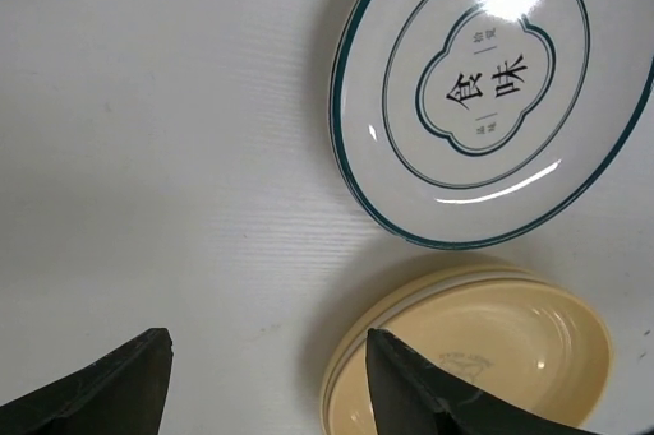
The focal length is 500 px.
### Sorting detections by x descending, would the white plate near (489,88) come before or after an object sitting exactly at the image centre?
before

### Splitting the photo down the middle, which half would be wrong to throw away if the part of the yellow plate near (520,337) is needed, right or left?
right

